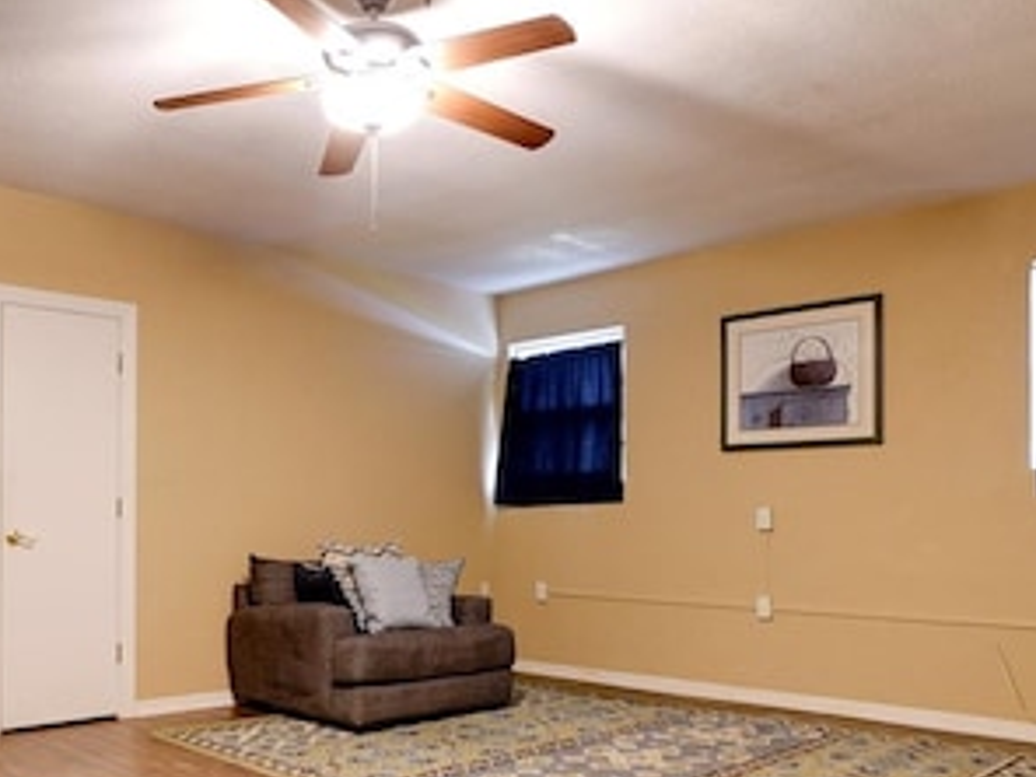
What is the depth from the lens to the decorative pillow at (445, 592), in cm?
530.1
